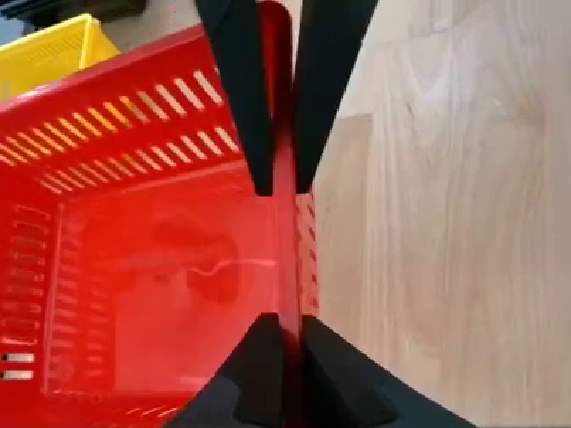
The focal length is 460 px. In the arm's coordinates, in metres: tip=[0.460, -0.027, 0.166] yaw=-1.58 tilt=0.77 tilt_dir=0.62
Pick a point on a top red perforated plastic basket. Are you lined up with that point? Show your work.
Top red perforated plastic basket: pixel (104, 255)
Going straight down, the gripper lands at: (420, 361)
Error right in the image ~ -0.107 m
Error up in the image ~ 0.044 m
Image right, in the arm's axes = (cos(yaw), sin(yaw)) = (cos(-1.58), sin(-1.58)) = (-0.009, -1.000)
Image up, in the arm's axes = (-sin(yaw), cos(yaw)) = (1.000, -0.009)
Move = error right * image right + error up * image up = -0.107 * (-0.009, -1.000) + 0.044 * (1.000, -0.009) = (0.045, 0.107) m
Target = tip + move = (0.460, -0.027) + (0.045, 0.107) = (0.505, 0.080) m
Length of the move = sqrt(0.045**2 + 0.107**2) = 0.116 m
Lined up (within 0.02 m)? 0.116 >= 0.02, so no
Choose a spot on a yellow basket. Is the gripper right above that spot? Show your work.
Yellow basket: pixel (37, 58)
Going straight down, the gripper lands at: (420, 361)
Error right in the image ~ -0.297 m
Error up in the image ~ 0.272 m
Image right, in the arm's axes = (cos(yaw), sin(yaw)) = (cos(-1.58), sin(-1.58)) = (-0.009, -1.000)
Image up, in the arm's axes = (-sin(yaw), cos(yaw)) = (1.000, -0.009)
Move = error right * image right + error up * image up = -0.297 * (-0.009, -1.000) + 0.272 * (1.000, -0.009) = (0.275, 0.295) m
Target = tip + move = (0.460, -0.027) + (0.275, 0.295) = (0.735, 0.268) m
Length of the move = sqrt(0.275**2 + 0.295**2) = 0.403 m
Lined up (within 0.02 m)? 0.403 >= 0.02, so no
